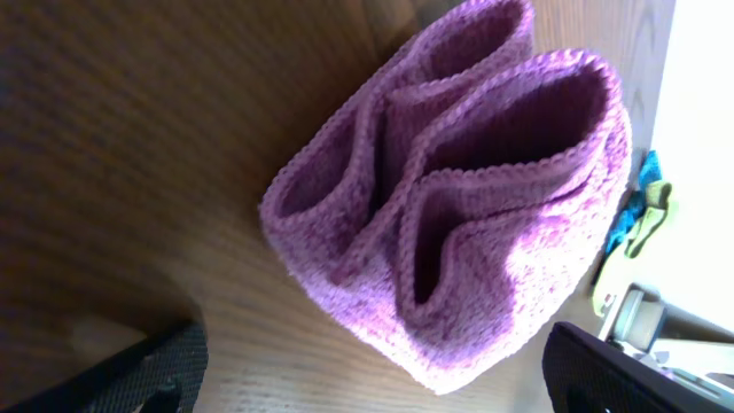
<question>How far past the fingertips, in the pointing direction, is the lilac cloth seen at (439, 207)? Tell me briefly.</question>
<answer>The lilac cloth: 1.1 cm.</answer>
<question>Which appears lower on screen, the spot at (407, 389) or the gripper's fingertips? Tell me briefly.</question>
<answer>The spot at (407, 389) is lower in the photo.</answer>
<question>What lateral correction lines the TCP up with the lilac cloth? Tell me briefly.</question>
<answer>Should be 1.8 cm right.</answer>
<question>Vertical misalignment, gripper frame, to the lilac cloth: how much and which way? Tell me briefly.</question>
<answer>That's 3.2 cm up, gripper frame.</answer>
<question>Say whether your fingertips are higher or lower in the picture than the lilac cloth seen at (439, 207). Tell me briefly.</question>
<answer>In the picture, the fingertips appear lower than the lilac cloth seen at (439, 207).</answer>
